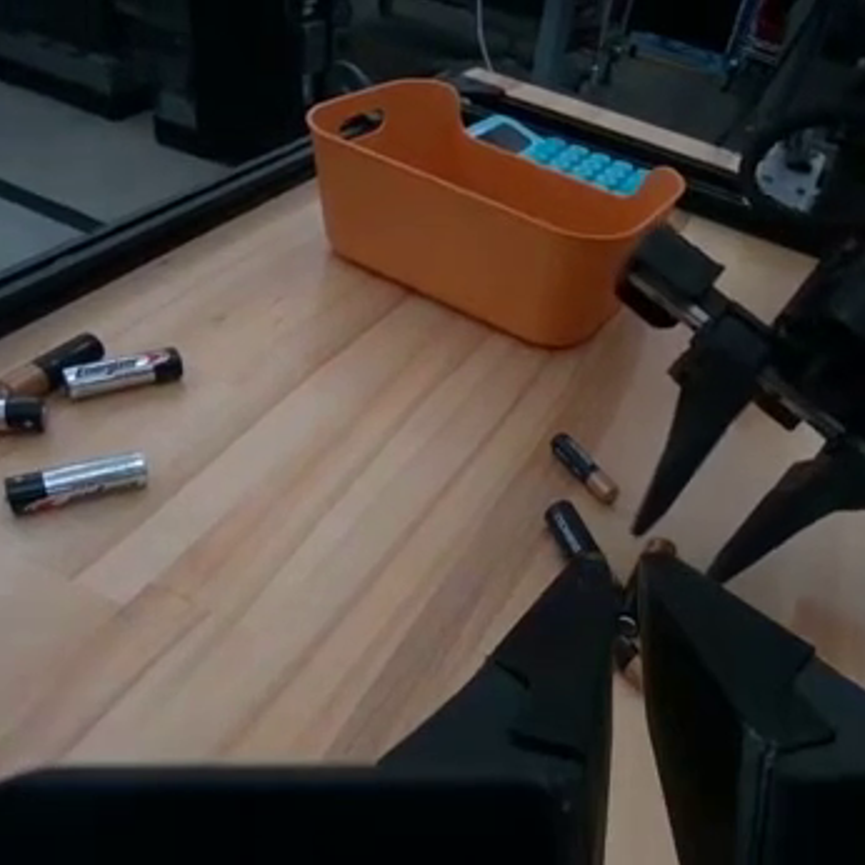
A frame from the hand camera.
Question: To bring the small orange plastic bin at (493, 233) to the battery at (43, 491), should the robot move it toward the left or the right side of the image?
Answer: left

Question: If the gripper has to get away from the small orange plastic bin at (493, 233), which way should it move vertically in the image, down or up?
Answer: down

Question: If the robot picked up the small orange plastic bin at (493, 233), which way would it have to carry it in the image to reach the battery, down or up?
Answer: down

